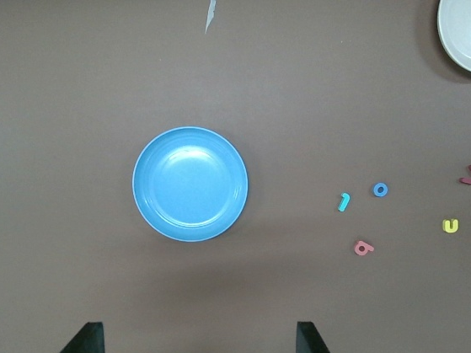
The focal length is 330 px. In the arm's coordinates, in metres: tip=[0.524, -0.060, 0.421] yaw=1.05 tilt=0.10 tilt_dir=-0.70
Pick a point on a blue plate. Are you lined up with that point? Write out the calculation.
Blue plate: pixel (190, 174)
Going straight down, the gripper lands at: (219, 197)
Gap right in the image ≈ -0.052 m
Gap up in the image ≈ 0.040 m
Image right, in the arm's axes = (cos(yaw), sin(yaw)) = (cos(1.05), sin(1.05)) = (0.498, 0.867)
Image up, in the arm's axes = (-sin(yaw), cos(yaw)) = (-0.867, 0.498)
Move = gap right · image right + gap up · image up = -0.052 · (0.498, 0.867) + 0.040 · (-0.867, 0.498) = (-0.061, -0.025) m
New position = tip + move = (0.524, -0.060) + (-0.061, -0.025) = (0.463, -0.085) m
Length of the move = √((-0.061)² + (-0.025)²) = 0.066 m
Lined up (within 0.02 m)? 0.066 ≥ 0.02, so no
